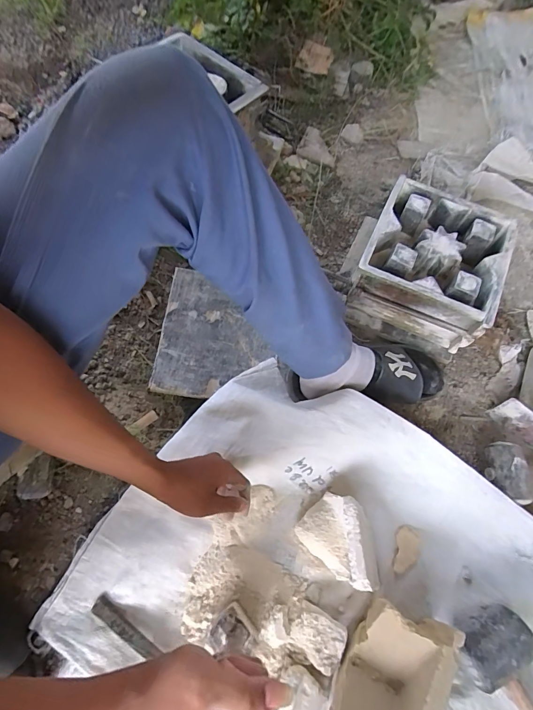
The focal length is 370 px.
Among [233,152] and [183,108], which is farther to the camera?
[233,152]

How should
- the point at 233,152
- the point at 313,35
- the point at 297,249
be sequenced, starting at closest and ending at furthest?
the point at 233,152 < the point at 297,249 < the point at 313,35

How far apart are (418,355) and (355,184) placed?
1.440 feet

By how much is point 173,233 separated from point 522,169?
88.8cm

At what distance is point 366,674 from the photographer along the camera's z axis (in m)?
0.491

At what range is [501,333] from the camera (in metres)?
0.699

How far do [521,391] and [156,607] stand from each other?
2.311 ft

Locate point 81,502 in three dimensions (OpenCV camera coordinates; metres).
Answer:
(-0.285, 0.228, 0.572)

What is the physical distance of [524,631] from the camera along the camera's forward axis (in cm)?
48.9

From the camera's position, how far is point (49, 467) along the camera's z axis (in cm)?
57.7

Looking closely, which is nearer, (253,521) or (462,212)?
(253,521)

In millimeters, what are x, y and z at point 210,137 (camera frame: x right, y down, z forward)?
(-52, -202, 344)

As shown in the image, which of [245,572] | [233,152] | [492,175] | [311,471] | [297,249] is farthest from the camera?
[492,175]

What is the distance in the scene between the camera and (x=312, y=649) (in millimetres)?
506

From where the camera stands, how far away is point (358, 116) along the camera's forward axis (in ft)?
3.039

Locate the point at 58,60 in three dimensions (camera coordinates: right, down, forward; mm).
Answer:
(-496, -702, 883)

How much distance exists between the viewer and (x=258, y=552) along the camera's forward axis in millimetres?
566

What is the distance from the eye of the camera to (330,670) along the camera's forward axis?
49.9cm

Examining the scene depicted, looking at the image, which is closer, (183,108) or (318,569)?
(183,108)

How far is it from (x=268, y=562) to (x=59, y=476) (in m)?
0.349

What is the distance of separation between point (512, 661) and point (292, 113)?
1.110 m

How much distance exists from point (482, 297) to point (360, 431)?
30.8 centimetres

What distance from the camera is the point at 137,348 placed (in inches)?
26.96
